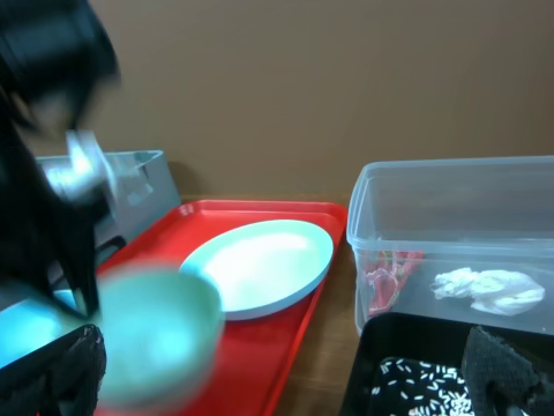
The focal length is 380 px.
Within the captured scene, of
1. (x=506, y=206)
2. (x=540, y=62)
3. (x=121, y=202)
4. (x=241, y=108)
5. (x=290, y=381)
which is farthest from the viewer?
(x=241, y=108)

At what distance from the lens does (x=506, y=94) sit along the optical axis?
0.481 metres

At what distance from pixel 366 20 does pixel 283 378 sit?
1.464 ft

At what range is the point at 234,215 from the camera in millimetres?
605

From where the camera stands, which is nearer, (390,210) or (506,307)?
(506,307)

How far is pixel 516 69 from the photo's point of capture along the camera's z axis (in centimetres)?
46.5

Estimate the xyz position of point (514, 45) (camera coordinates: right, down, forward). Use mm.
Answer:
(295, -202, 455)

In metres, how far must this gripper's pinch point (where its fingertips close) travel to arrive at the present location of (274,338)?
0.273

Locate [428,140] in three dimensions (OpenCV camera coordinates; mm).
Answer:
(220, -98, 537)

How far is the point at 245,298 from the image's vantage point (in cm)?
40.9

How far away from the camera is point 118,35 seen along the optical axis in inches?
24.03

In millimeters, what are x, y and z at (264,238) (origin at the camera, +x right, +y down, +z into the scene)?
(-16, 42, 518)

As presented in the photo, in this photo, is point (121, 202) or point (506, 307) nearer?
point (506, 307)

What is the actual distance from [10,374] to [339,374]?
0.282 meters

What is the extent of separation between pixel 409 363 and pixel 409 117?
13.90 inches

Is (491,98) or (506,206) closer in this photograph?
(506,206)

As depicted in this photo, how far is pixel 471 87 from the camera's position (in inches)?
19.28

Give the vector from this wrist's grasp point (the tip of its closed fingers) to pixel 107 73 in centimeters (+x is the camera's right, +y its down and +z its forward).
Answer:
(-11.0, -12.1, 14.5)

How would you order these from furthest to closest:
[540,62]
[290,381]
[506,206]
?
[540,62], [506,206], [290,381]

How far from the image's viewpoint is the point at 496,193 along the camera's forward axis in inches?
15.96

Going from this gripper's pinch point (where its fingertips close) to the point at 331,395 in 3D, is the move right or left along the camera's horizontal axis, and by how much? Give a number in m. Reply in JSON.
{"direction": "right", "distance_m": 0.041}

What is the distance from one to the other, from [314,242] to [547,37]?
376 mm

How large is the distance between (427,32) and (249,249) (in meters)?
0.364

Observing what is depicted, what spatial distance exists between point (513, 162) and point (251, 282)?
31.2 centimetres

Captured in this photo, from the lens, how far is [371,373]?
0.292 m

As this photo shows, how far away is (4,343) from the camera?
14.07 inches

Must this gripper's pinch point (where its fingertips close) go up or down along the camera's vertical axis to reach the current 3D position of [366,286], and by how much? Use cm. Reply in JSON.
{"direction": "down", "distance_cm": 3.2}
